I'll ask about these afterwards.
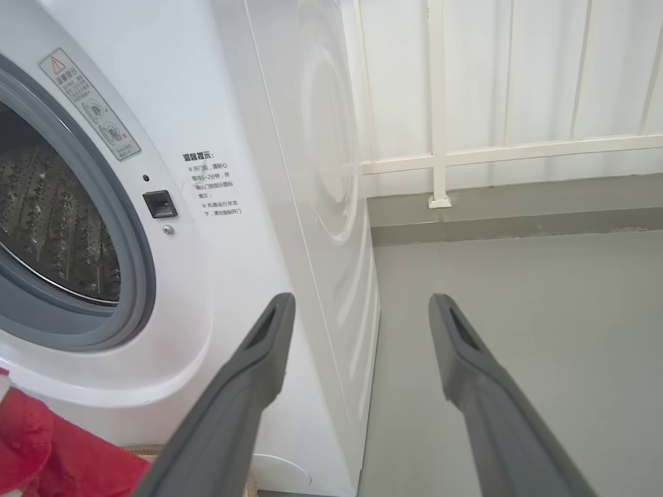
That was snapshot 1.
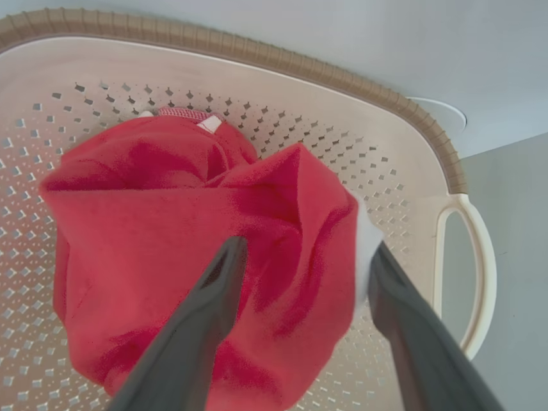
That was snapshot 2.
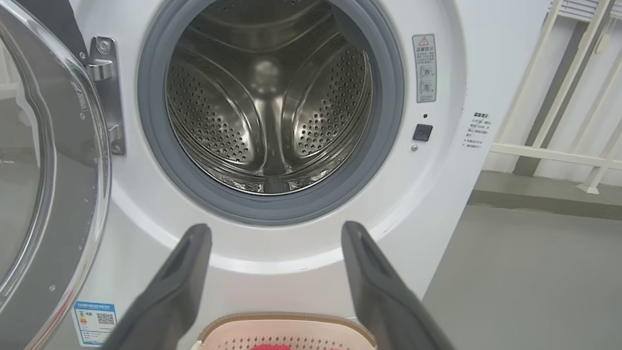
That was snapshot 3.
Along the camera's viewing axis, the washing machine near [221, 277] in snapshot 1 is 11.2 inches out.
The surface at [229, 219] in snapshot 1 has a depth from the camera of 10.1 inches.
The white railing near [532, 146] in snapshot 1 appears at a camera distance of 42.1 inches.
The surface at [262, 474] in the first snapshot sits 17.4 inches from the camera.
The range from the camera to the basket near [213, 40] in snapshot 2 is 7.1 inches.
